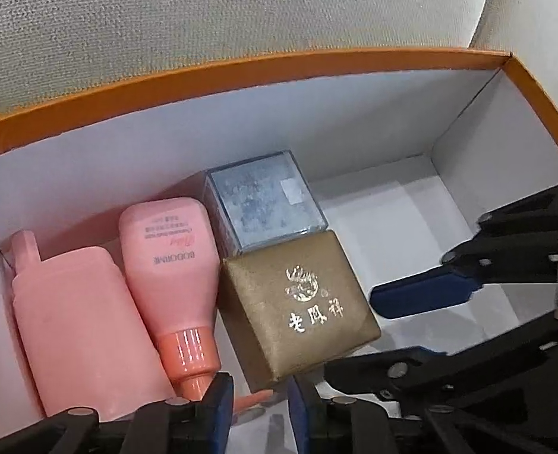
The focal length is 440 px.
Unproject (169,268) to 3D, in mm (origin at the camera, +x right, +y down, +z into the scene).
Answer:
(-47, 17, 188)

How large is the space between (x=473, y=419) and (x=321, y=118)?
170 millimetres

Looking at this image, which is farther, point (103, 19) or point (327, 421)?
point (103, 19)

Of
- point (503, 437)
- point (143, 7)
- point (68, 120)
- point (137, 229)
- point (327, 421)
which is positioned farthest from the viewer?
point (143, 7)

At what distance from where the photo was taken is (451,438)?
76mm

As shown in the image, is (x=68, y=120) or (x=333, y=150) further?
(x=333, y=150)

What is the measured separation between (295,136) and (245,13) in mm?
114

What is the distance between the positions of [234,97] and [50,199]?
0.292 ft

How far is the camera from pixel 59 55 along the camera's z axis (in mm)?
244

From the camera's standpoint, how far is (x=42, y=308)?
0.16 meters

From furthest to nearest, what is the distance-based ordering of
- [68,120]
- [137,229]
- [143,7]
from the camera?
1. [143,7]
2. [137,229]
3. [68,120]

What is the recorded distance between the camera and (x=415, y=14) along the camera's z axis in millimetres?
327

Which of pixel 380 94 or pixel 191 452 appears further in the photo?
pixel 380 94

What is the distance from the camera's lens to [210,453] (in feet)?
0.29

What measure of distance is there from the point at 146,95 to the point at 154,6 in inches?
5.18

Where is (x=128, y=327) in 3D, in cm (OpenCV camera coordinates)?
(-5.9, 3.9, 16.7)

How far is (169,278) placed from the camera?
18.6 cm

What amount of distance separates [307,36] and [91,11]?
15.3 cm

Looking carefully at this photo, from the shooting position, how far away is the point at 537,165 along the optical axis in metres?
0.24

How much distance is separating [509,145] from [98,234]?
0.806ft

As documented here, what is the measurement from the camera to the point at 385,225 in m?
0.29

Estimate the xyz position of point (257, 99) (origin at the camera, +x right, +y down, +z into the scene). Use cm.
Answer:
(-0.9, -5.5, 18.7)

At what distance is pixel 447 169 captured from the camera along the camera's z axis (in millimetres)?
317
